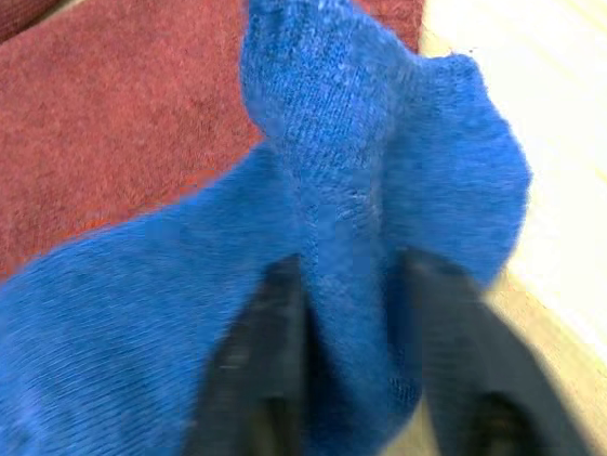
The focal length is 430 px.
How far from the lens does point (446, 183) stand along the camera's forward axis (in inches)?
4.29

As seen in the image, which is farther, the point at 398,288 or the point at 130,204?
the point at 130,204

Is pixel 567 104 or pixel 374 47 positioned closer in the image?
pixel 374 47

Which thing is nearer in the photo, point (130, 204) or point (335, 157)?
point (335, 157)

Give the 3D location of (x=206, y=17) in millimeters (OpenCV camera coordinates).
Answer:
(-37, -79, 158)

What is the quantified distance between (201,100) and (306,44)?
0.268ft

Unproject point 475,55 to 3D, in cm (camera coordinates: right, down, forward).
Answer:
(6.1, -6.1, 14.5)

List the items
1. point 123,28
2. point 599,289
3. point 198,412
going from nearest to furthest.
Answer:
point 198,412
point 599,289
point 123,28

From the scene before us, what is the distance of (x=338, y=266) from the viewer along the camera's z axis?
8.0cm

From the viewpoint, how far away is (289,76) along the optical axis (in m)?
0.076

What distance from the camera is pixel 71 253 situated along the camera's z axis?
104mm

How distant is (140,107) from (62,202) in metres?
0.045

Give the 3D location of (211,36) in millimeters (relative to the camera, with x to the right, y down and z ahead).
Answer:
(-34, -71, 155)

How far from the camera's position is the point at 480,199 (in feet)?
0.356

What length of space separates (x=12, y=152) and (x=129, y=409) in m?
0.106

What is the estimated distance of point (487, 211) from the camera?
0.354 ft

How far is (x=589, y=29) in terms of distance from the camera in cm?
14.3

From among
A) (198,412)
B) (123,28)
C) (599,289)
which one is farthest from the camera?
(123,28)

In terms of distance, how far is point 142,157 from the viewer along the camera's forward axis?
0.140 metres

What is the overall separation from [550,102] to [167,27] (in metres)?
0.141

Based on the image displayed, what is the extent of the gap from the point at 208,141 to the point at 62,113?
5.8 centimetres

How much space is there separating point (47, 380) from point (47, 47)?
132 millimetres

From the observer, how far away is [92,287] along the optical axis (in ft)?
0.319
